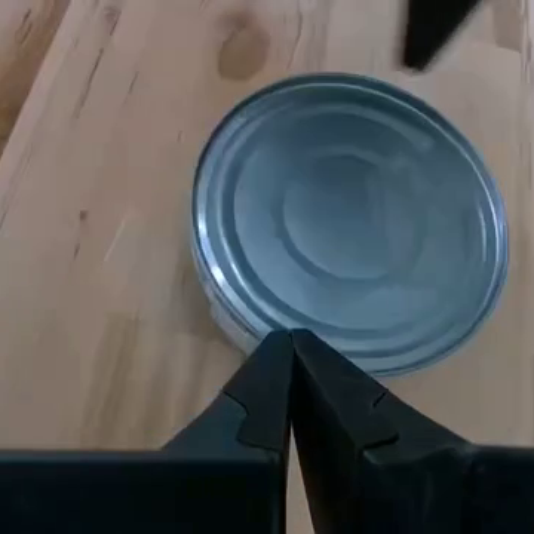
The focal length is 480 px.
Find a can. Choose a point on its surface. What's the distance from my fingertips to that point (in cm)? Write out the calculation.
Where the fingertips would meet: at (294, 355), depth: about 11.0 cm
Can: at (350, 220), depth: about 13.1 cm
Forward = object depth - fingertip depth = 13.1 - 11.0 = 2.1 cm
Right of the fingertips: about 1.7 cm
Down from the fingertips: about -3.3 cm
Total distance = sqrt(forward^2 + right^2 + down^2) = sqrt(2.1^2 + 1.7^2 + (-3.3)^2) = 4.3 cm
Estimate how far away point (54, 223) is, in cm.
14.7
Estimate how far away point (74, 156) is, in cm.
15.5
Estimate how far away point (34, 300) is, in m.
0.139
